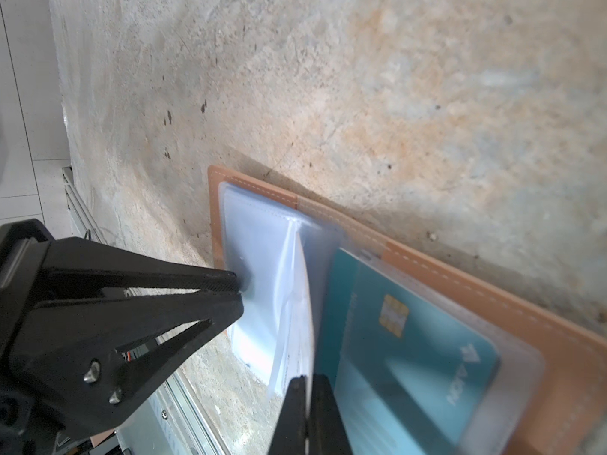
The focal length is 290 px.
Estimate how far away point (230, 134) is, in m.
0.156
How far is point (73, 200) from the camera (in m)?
0.517
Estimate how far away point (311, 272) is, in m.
0.115
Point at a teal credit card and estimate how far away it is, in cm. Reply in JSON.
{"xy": [407, 365], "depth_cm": 8.8}
